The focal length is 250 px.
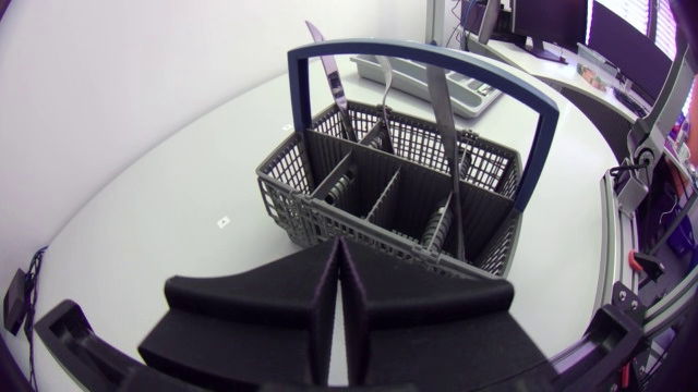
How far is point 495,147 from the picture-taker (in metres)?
0.217

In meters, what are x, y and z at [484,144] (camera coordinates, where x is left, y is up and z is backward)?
(-0.152, 0.035, -0.224)

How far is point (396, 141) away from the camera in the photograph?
0.290 m

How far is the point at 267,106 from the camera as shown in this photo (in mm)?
559

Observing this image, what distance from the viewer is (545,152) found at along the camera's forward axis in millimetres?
119

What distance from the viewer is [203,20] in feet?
1.506

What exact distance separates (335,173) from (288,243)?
0.420 ft

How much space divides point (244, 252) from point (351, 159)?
0.180 metres

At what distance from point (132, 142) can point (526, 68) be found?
4.489 ft

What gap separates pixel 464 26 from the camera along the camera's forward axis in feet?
3.533

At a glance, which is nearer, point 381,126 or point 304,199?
point 304,199

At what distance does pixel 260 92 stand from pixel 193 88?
7.35 inches

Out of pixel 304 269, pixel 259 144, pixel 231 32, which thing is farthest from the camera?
pixel 231 32

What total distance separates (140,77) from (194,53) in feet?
0.507

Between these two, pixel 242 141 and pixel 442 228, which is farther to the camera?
pixel 242 141

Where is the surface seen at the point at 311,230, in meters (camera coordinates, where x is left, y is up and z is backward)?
(0.025, -0.048, -0.220)

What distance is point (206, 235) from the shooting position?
30.9 centimetres

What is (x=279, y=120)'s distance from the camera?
50.3 cm

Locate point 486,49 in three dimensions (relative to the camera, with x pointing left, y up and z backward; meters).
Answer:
(-0.751, 0.651, -0.966)

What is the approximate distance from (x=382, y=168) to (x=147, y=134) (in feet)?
1.960

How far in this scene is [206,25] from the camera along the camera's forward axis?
0.474 m

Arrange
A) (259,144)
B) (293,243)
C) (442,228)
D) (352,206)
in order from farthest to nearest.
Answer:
(259,144) → (293,243) → (352,206) → (442,228)

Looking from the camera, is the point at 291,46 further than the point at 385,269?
Yes
